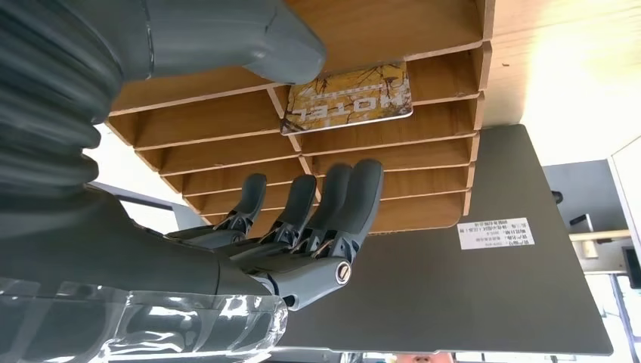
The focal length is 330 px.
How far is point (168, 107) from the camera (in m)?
0.195
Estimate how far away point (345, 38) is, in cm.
14.4
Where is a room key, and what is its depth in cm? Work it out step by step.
Position in the image: (349, 99)
Endpoints: (286, 107), (410, 88)
Span in the image = √((410 - 286)² + (107 - 88)²) = 125 px
Actual span ≈ 5.1 cm
Distance = focal length × actual span / span in the image = 330 × 5.1 / 125 = 13.5 cm
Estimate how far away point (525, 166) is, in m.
0.326
